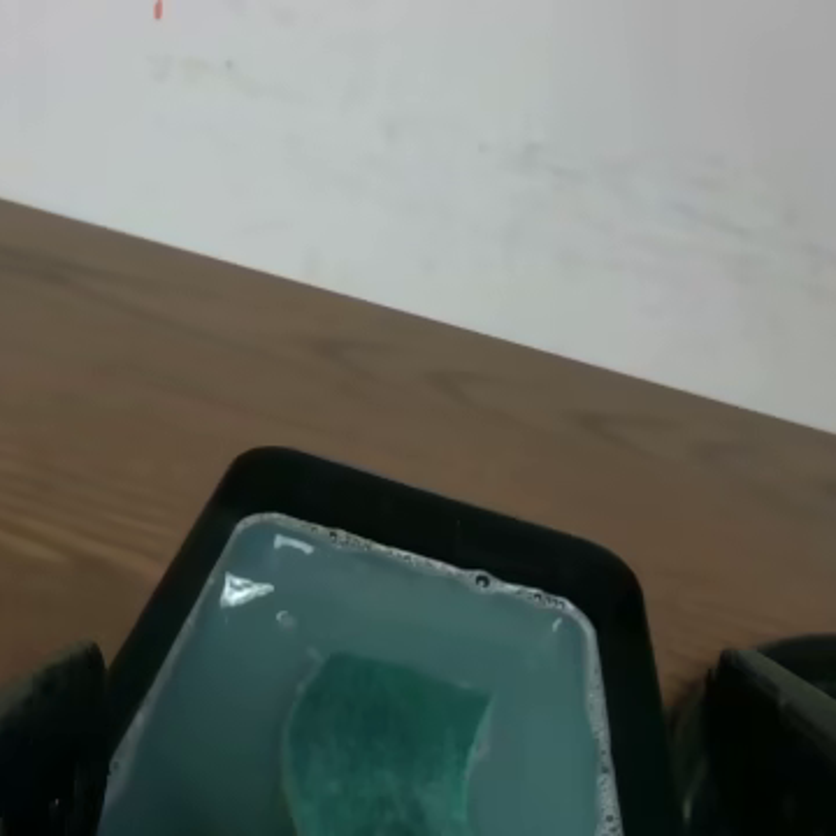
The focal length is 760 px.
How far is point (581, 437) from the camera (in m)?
0.528
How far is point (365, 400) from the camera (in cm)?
49.2
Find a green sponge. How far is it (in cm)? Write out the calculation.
Position in the image: (386, 723)
Edge pixels: (283, 738), (467, 767)
Size in the image = √((467 - 283)² + (767 - 738)²) = 186 px
Physical size ≈ 6.1 cm
Depth = focal length × physical size / size in the image = 760 × 6.1 / 186 = 24.9 cm
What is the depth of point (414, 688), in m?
0.266
